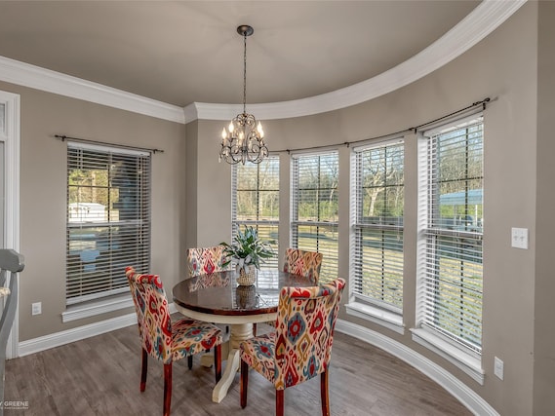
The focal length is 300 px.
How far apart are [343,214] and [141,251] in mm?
2583

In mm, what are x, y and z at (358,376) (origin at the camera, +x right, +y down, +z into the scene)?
(690, 1444, 2612)

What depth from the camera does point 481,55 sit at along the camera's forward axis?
217 centimetres

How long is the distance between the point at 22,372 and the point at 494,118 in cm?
422

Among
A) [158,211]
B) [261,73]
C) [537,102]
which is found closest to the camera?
[537,102]

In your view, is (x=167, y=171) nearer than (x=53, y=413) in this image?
No

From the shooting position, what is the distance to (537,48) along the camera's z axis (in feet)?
5.72

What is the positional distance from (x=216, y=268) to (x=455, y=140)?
2.62 meters

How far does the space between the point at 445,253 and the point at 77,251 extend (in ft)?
12.3

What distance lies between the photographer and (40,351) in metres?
2.97

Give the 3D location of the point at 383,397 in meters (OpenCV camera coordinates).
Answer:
(0.81, 1.44, 2.33)

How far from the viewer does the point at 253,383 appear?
97.0 inches

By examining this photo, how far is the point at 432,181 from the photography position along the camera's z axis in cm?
278

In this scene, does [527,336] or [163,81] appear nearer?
[527,336]

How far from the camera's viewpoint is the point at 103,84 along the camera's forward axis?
3.31m

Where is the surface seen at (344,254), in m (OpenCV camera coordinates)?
(0.78, 0.54, 3.53)

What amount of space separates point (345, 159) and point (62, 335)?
3.60 meters

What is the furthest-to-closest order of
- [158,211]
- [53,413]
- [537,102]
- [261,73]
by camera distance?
[158,211], [261,73], [53,413], [537,102]

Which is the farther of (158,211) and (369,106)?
(158,211)

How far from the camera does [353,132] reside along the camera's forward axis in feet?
11.2

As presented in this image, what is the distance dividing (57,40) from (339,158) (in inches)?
113

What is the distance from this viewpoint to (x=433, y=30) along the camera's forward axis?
2.32m

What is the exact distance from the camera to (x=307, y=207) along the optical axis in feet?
12.7
